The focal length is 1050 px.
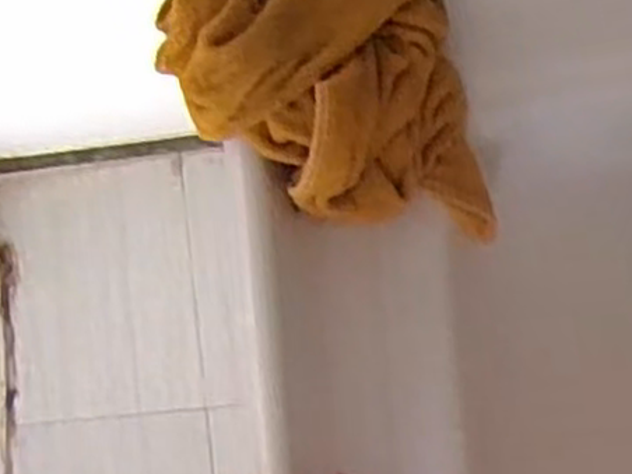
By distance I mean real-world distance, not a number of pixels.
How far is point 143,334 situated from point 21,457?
0.670 ft

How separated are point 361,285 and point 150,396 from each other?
33.20 inches

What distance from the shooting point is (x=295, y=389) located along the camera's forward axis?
43.4 cm

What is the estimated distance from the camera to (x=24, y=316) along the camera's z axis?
4.141 feet

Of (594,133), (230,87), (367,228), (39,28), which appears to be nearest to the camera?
(230,87)

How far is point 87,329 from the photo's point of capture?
126.1cm

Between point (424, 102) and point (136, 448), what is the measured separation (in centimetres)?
90.2

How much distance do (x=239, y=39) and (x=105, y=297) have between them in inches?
35.18

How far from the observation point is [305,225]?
43.6cm

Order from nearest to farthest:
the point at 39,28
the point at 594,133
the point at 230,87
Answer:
1. the point at 230,87
2. the point at 594,133
3. the point at 39,28

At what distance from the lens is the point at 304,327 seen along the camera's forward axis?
436 mm

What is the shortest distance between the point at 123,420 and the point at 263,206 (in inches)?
34.49

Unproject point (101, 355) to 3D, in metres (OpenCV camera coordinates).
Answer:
(-0.250, 0.139, 1.244)

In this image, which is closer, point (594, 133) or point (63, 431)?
point (594, 133)

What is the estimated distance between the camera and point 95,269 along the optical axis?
1.267 m

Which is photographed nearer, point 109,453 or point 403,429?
point 403,429

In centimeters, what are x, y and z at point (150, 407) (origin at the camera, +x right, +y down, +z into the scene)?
(-19.4, 20.1, 124.7)

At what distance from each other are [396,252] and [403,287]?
1.6 cm

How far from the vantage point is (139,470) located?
4.122 feet

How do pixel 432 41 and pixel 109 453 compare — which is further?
pixel 109 453

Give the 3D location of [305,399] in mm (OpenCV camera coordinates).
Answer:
(-4, 67, 436)

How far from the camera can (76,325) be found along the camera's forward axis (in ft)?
4.174

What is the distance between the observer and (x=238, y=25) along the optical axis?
15.73 inches
